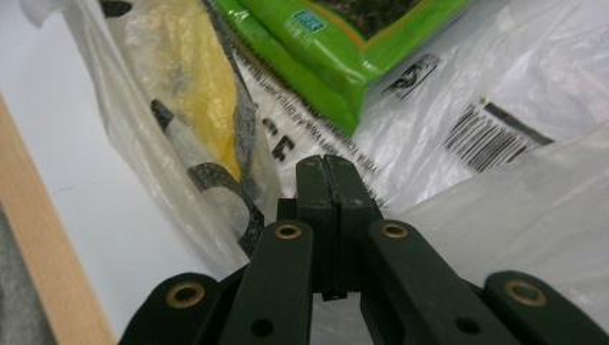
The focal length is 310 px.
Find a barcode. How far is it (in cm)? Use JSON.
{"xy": [487, 144], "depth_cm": 10.9}
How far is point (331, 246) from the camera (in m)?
0.079
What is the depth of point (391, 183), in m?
0.109
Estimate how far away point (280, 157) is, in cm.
10.9
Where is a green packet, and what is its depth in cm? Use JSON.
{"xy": [332, 43], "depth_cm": 11.5}
